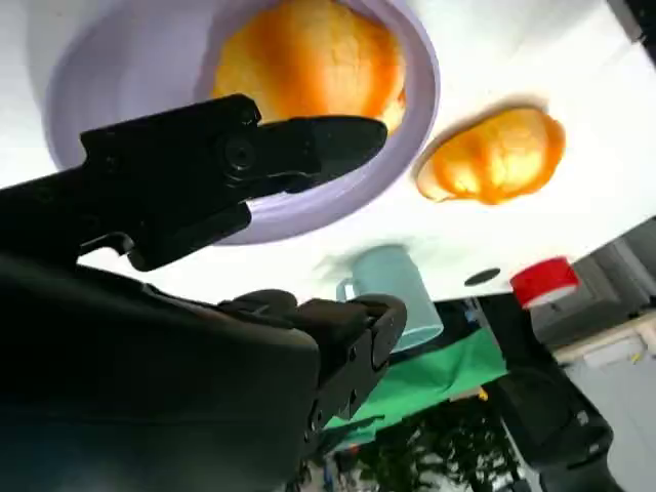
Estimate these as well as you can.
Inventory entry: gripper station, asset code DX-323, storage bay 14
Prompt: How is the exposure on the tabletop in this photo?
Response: Very bright, partly overexposed

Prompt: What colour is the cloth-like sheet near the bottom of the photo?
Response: The cloth-like sheet is green.

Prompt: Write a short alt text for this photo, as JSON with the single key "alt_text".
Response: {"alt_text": "A black robot gripper over a round dish holding a bread-like item, with a smaller one and a mug nearby on a table"}

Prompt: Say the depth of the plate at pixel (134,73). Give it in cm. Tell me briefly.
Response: Roughly 18.0 centimeters.

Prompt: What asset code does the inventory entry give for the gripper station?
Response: DX-323

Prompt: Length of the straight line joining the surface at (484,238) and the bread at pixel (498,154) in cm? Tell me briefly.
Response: They're about 21.8 centimeters apart.

